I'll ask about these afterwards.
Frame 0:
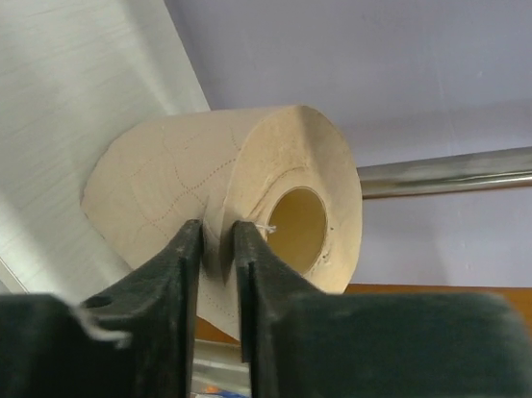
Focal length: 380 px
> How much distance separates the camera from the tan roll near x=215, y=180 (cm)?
14.3 cm
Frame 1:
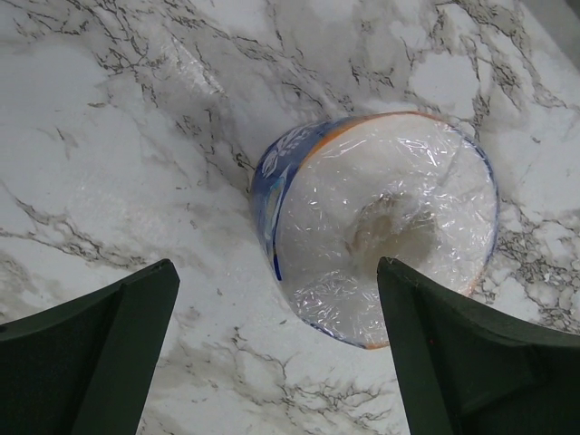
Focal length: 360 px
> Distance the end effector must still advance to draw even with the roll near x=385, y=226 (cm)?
1.1 cm
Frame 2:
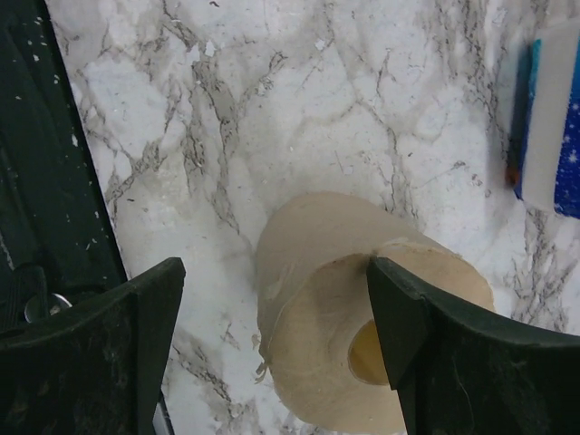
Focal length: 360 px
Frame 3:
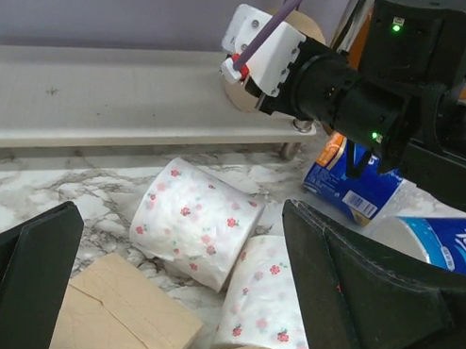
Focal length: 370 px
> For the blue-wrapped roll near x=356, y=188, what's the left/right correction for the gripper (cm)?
20.6 cm to the right
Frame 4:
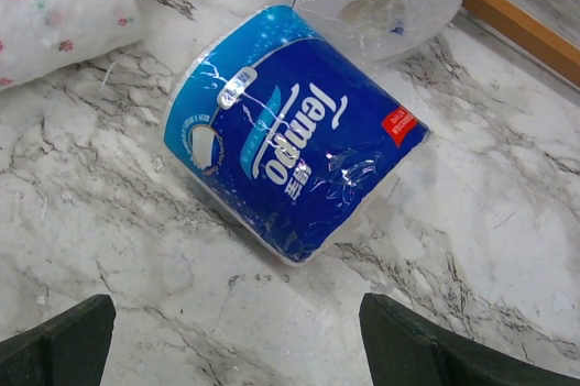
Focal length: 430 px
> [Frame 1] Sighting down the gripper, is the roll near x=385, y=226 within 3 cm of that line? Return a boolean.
False
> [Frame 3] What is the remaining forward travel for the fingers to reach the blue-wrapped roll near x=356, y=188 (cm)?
18.9 cm
